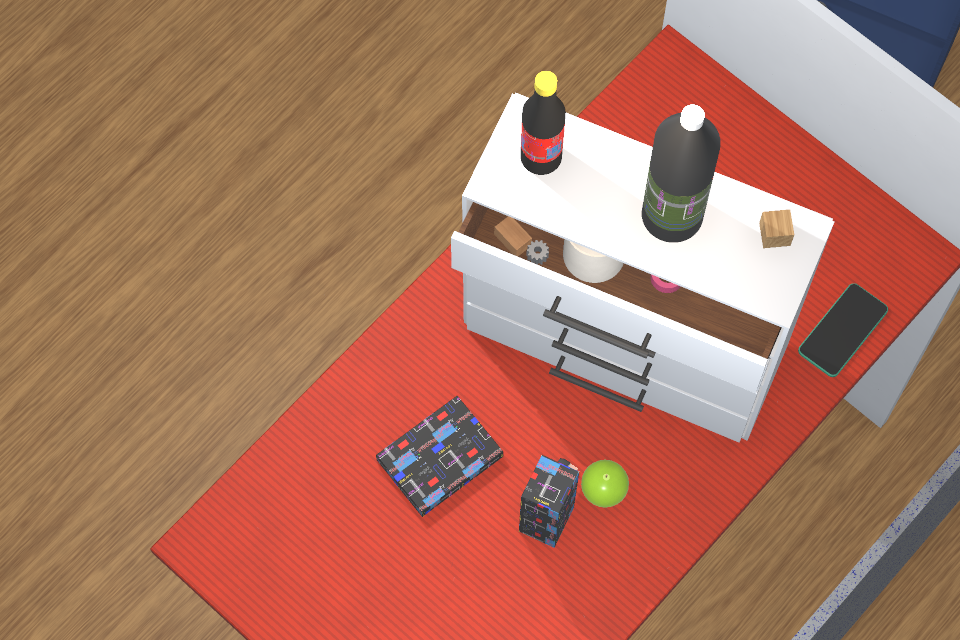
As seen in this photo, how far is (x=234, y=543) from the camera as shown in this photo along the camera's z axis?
3.407m

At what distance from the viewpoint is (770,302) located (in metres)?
3.022

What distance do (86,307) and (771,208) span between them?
6.193 ft

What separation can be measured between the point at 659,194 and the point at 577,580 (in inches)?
29.15

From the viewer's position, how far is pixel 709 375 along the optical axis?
3.258 metres

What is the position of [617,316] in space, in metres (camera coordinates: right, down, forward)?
(0.195, -0.005, 3.065)

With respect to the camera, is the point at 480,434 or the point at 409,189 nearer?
the point at 480,434

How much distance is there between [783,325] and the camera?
3010mm

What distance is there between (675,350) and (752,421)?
1.160 feet

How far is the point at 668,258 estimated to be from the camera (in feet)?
9.995

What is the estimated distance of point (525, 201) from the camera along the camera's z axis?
10.099 feet

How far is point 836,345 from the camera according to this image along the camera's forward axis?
352.2cm

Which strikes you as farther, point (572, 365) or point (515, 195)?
point (572, 365)

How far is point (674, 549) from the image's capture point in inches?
134.04

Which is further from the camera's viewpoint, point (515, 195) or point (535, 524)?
point (535, 524)

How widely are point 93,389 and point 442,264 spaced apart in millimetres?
1145

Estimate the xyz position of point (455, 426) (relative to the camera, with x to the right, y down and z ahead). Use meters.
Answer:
(-0.039, 0.170, 3.449)
